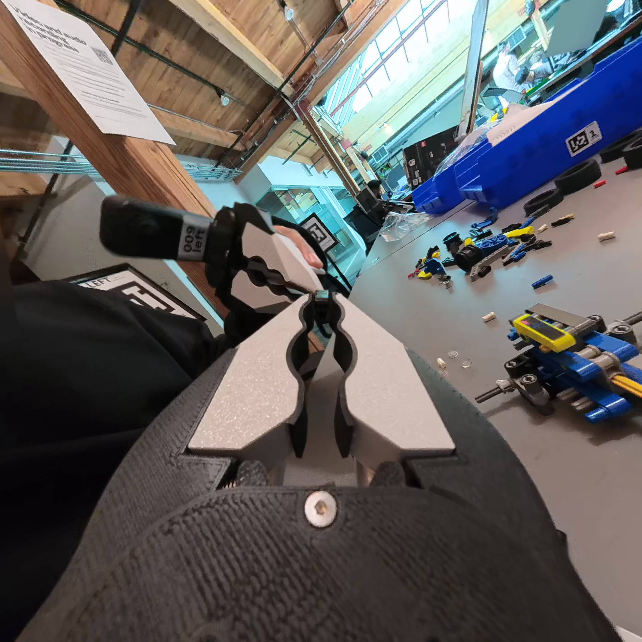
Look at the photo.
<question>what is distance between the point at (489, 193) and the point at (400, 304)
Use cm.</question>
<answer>~27.5 cm</answer>
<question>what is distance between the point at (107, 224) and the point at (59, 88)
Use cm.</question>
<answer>~104.3 cm</answer>
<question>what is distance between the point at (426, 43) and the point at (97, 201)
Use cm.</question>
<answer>~598.5 cm</answer>
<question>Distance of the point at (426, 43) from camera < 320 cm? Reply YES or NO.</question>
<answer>NO</answer>
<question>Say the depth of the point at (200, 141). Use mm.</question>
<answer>~4474 mm</answer>
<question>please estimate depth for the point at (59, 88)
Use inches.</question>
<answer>~30.8 in</answer>
